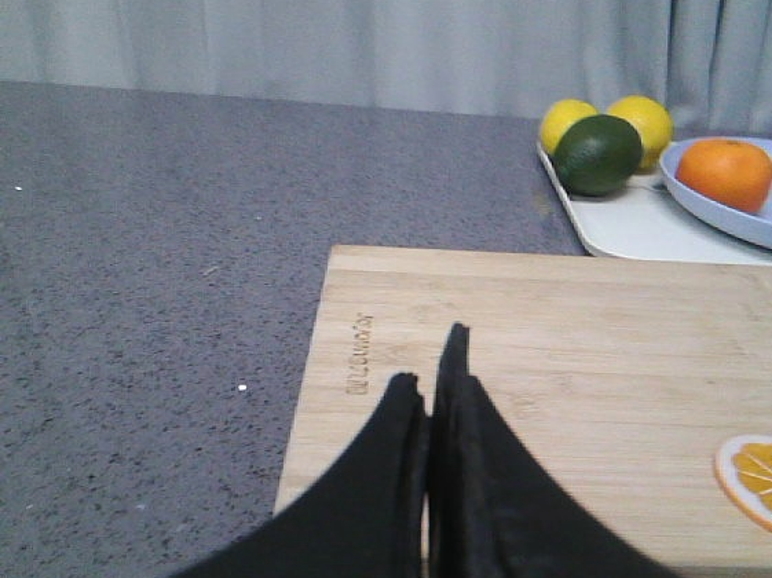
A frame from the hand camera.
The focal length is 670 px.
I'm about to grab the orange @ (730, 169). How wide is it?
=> Roughly 6.9 cm
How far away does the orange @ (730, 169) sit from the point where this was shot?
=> Roughly 52.6 cm
